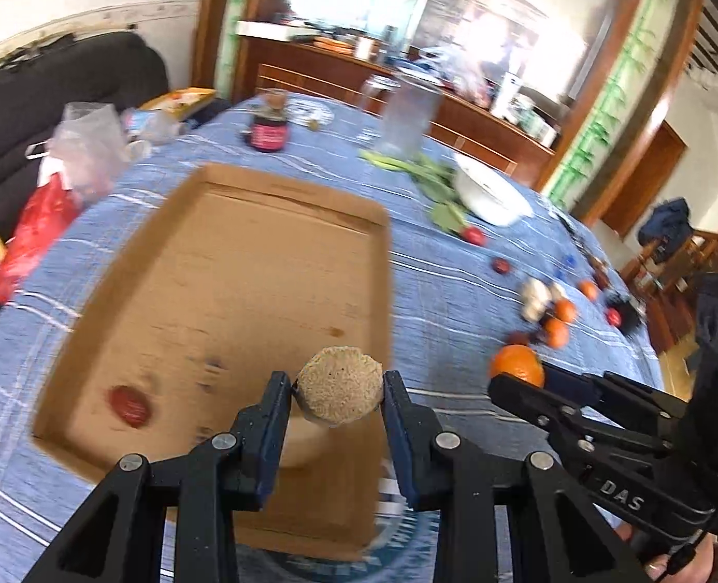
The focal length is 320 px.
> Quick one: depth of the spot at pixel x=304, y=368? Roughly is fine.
11 centimetres or so.
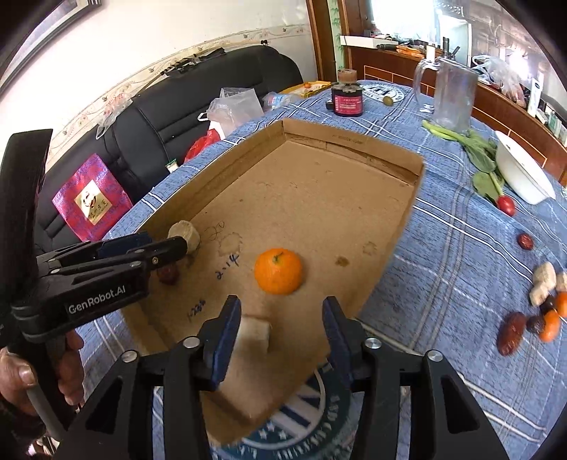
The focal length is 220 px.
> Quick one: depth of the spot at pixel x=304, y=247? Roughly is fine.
19 centimetres or so.
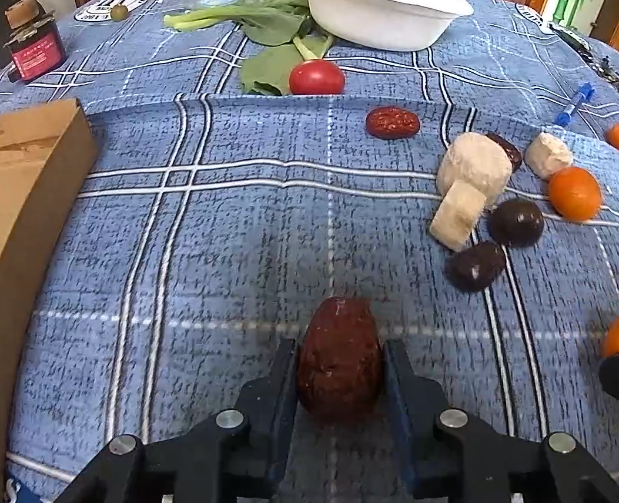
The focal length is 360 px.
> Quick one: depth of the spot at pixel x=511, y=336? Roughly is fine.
13 centimetres or so.
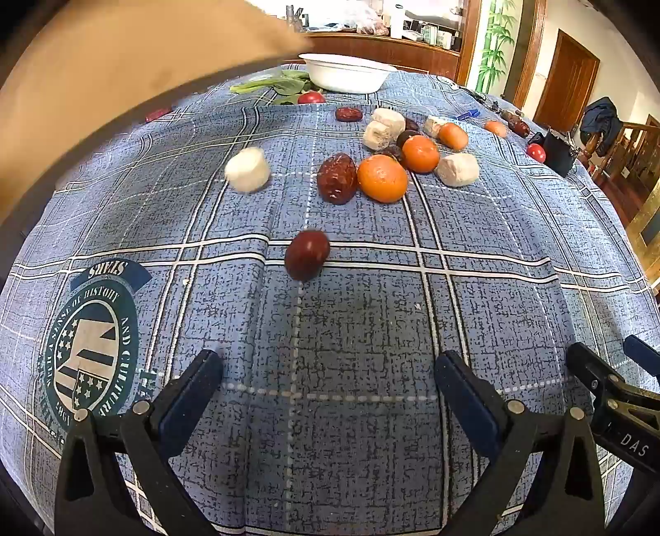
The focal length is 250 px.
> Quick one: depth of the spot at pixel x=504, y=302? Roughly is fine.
13 centimetres or so.
